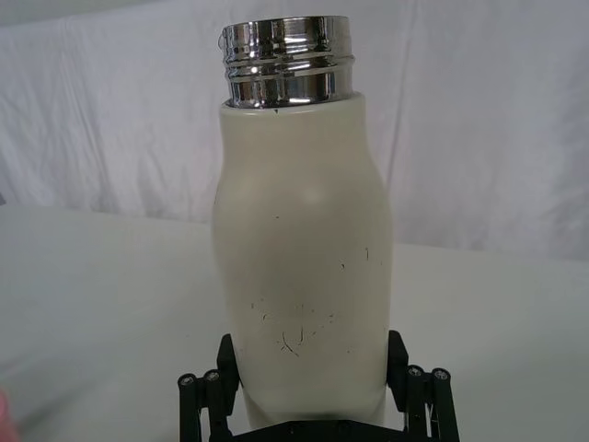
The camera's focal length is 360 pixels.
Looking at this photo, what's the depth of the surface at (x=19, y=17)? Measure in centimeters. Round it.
59cm.
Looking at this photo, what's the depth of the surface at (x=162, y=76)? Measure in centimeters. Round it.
53cm.
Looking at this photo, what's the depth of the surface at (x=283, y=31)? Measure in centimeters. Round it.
10cm.
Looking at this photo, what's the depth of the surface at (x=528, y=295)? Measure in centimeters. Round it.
35cm.
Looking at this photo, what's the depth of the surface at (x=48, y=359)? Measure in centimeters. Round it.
32cm.
